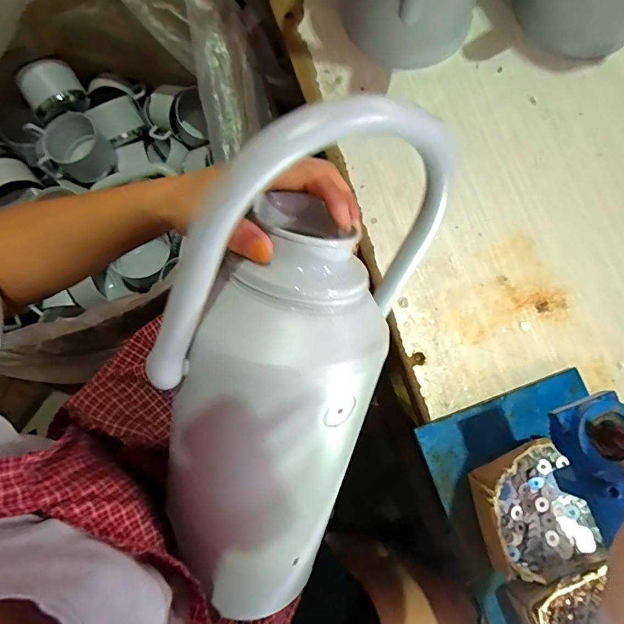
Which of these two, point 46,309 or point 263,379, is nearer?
point 263,379

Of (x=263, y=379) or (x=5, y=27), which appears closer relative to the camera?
(x=263, y=379)

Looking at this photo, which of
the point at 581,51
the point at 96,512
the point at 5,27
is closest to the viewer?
the point at 96,512

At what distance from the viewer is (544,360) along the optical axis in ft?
1.642

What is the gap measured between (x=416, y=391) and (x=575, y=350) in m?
0.198

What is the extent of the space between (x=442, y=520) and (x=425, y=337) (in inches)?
27.78

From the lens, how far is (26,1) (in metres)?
0.777

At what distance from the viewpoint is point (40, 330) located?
2.011 ft

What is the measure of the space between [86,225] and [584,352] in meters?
0.541

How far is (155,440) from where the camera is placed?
19.48 inches

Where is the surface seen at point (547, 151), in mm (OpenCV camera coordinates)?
(308, -209, 556)

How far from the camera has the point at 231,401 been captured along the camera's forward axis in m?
0.275

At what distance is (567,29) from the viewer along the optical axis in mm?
535

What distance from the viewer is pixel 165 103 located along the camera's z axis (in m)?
0.980

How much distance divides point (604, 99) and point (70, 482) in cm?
73.9

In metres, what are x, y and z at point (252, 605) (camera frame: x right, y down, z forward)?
(-0.054, 0.268, 0.392)

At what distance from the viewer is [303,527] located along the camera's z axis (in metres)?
0.351

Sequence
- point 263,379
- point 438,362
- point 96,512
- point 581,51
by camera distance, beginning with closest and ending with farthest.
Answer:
point 263,379 < point 96,512 < point 438,362 < point 581,51

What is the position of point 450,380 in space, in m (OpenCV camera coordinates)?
(0.162, 0.080, 0.498)

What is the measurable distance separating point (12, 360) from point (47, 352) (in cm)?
7.2

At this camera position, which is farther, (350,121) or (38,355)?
(38,355)

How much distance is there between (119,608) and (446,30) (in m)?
0.658

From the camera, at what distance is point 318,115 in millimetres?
199
